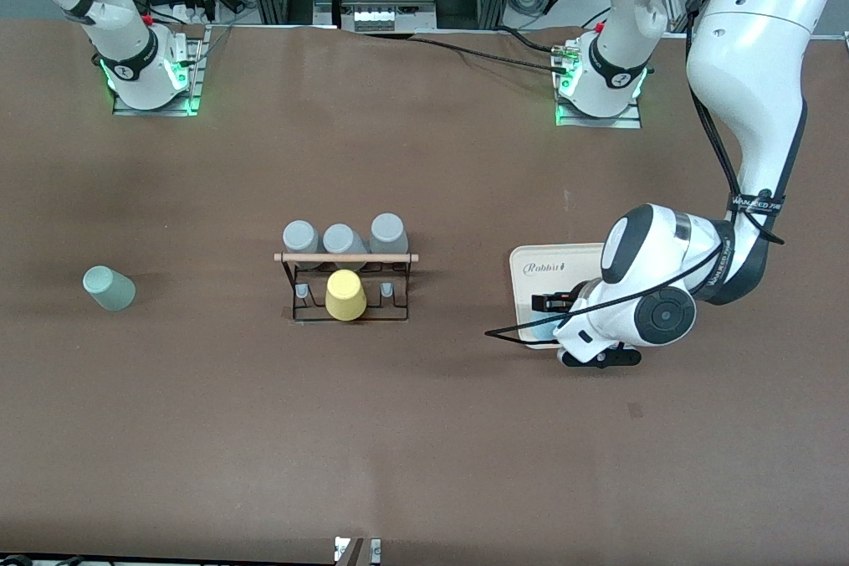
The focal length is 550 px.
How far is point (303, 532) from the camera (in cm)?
97.7
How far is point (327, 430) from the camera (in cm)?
103.8
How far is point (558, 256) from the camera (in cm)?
114.6
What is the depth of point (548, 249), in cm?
115.1
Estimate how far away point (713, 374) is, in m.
1.07
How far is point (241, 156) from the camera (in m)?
1.23
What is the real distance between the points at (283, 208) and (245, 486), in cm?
57.5
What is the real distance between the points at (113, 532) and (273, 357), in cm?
41.7
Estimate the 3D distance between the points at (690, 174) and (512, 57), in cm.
49.0
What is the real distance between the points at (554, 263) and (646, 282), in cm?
51.7
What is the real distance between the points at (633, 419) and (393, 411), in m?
0.46
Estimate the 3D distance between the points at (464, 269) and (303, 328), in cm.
35.7
